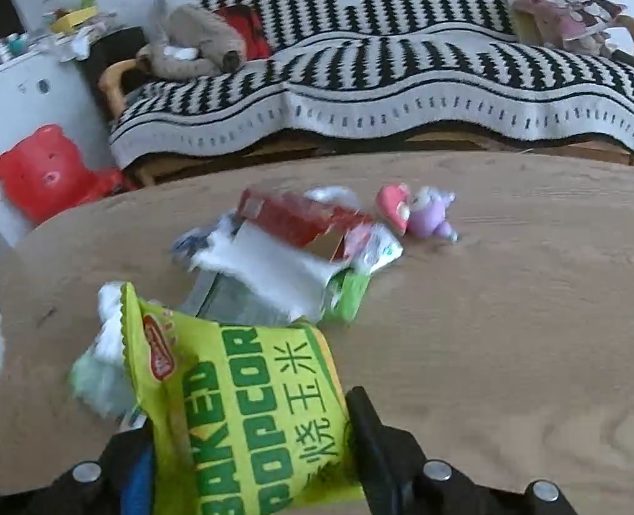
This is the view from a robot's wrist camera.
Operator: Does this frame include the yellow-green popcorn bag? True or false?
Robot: true
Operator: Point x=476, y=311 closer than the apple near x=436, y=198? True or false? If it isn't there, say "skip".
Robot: skip
